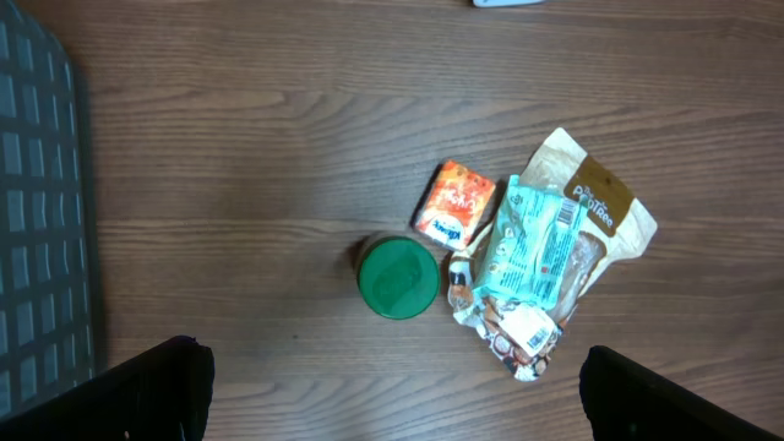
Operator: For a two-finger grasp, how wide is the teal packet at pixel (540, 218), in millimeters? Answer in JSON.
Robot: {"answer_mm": 73}
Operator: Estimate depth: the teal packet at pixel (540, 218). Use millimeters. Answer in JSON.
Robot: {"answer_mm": 372}
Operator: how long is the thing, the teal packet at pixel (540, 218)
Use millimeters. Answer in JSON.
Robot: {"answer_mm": 107}
